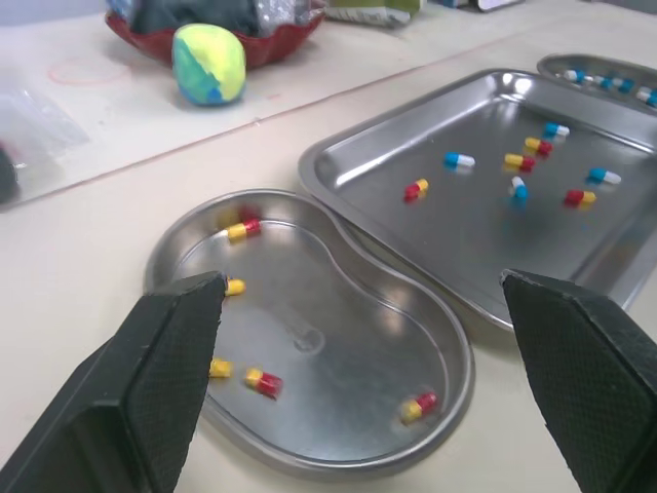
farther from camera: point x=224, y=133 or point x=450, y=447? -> point x=224, y=133
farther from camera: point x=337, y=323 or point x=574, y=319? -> point x=337, y=323
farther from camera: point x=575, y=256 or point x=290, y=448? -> point x=575, y=256
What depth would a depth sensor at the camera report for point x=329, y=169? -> approx. 11.2 in
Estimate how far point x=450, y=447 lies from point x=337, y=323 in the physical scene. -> approx. 3.0 in
